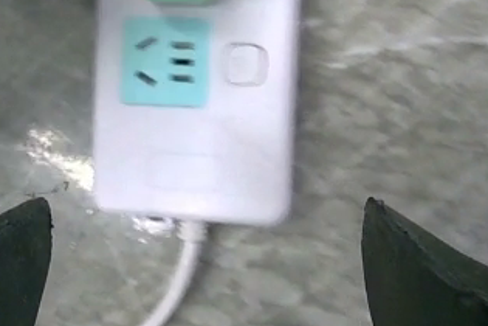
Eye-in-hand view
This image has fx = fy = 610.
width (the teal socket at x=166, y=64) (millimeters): 34
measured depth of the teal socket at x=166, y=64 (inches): 9.3
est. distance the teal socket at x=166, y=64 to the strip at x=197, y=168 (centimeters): 4.2
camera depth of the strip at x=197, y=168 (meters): 0.235
